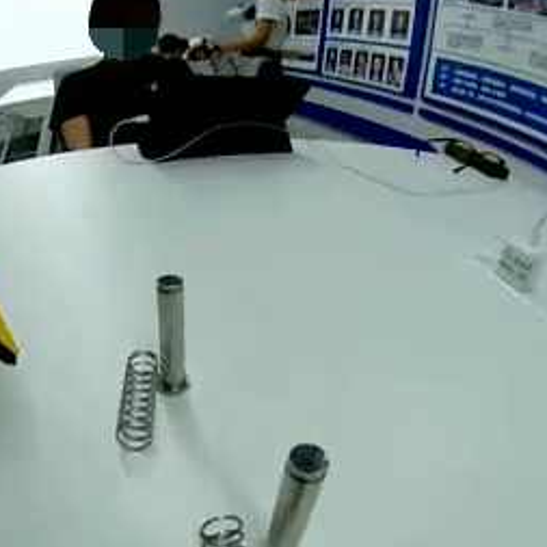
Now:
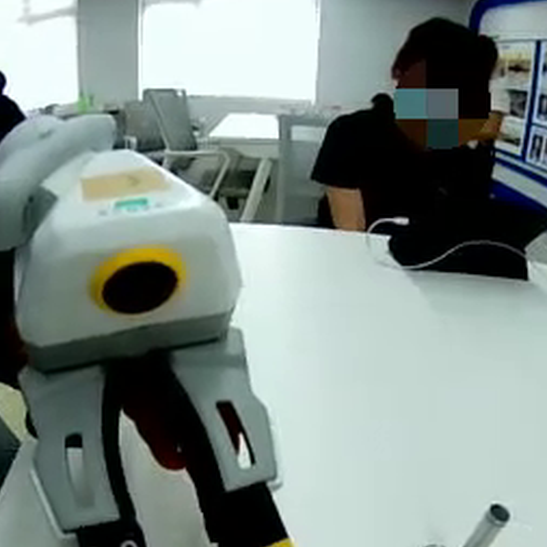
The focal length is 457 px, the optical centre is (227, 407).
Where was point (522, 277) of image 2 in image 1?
[285, 151]
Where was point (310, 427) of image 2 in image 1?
[30, 301]
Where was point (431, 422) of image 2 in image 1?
[157, 270]
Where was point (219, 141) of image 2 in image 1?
[2, 110]
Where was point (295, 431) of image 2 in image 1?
[14, 308]
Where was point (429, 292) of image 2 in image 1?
[180, 178]
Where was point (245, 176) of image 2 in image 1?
[34, 139]
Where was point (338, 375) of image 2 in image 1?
[65, 255]
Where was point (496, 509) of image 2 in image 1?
[171, 288]
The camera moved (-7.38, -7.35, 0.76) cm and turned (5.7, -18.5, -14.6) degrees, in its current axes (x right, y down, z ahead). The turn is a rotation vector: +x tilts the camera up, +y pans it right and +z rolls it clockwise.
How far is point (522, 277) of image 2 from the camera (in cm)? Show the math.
In image 1: (285, 151)
Lens distortion: too large to triangulate
Depth by eye: about 56.1 cm
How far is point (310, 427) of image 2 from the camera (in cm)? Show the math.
In image 1: (30, 301)
Lens distortion: too large to triangulate
Depth by eye: about 30.3 cm
